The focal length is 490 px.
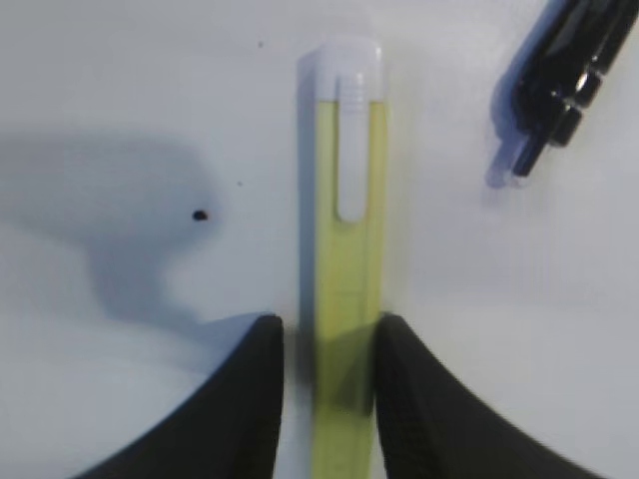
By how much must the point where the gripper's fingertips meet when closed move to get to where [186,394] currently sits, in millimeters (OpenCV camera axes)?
(-35, 10, 1)

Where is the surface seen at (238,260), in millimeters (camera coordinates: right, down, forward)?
(-19, 9, 114)

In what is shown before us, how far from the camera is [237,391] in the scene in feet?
0.276

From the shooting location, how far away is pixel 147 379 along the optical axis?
0.394 ft

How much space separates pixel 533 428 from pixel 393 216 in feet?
0.219

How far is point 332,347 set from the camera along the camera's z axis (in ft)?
0.365

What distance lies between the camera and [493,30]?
4.12 inches

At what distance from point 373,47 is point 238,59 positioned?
0.095ft

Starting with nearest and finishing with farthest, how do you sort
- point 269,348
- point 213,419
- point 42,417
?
point 213,419
point 269,348
point 42,417

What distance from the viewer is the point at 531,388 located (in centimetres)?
12.4

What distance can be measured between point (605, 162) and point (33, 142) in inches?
4.98

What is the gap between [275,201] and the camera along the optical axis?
0.365ft

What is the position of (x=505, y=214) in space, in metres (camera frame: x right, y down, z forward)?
(0.043, -0.002, 0.114)

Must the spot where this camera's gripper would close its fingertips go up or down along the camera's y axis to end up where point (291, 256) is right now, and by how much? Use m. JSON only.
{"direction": "up", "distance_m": 0.024}

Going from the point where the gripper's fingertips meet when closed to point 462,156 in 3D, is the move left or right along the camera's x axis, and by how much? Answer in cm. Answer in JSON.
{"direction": "right", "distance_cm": 3.0}

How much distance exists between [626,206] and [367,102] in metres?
0.066

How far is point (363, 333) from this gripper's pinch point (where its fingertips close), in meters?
0.014

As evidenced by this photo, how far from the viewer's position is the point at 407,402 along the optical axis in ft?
0.285

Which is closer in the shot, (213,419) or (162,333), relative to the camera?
(213,419)

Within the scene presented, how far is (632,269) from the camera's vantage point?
11.8 centimetres

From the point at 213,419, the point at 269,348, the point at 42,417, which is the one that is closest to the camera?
the point at 213,419

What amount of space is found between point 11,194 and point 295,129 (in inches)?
2.53

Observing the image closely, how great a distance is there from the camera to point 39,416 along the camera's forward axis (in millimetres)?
121

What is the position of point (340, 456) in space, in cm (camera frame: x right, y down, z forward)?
(0.5, 5.7, 12.0)

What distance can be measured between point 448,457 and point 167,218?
7.6 centimetres

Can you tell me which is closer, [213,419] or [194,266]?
[213,419]
